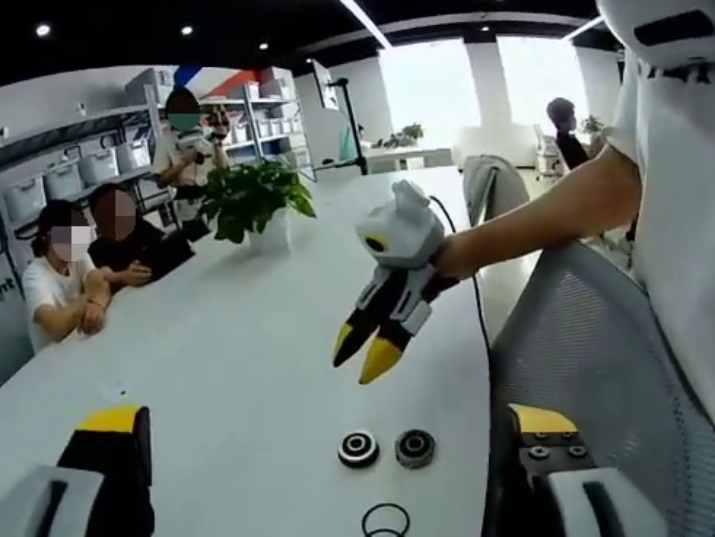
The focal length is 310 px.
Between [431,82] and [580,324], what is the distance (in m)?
5.772

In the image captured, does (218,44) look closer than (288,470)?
No

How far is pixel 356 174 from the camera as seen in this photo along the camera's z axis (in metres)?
2.181

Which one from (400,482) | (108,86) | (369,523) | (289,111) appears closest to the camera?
(369,523)

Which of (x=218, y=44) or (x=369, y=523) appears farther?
(x=218, y=44)

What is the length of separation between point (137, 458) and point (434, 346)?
41.9 cm

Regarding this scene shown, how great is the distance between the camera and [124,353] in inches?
20.85

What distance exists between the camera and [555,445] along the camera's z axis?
69mm

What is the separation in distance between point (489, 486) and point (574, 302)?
204mm

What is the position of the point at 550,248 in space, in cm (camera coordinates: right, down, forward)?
(23.7, -2.4, 32.3)

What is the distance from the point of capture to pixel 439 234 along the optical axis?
0.313 m

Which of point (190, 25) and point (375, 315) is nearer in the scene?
point (375, 315)

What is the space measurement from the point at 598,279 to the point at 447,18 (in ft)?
17.535

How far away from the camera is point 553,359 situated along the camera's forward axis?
0.878 ft

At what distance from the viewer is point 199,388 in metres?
0.418

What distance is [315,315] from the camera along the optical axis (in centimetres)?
56.9

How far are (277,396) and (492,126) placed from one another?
5.761 metres

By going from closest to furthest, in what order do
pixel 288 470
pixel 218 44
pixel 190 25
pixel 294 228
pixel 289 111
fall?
1. pixel 288 470
2. pixel 294 228
3. pixel 190 25
4. pixel 218 44
5. pixel 289 111

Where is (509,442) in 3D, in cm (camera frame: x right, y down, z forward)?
(5.2, 5.7, 8.1)

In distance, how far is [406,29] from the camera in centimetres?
417.3

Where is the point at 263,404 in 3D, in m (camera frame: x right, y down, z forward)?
(-0.127, 0.188, 0.380)

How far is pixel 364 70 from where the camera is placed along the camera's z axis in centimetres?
496.9

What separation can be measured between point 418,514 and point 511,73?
6.174 meters
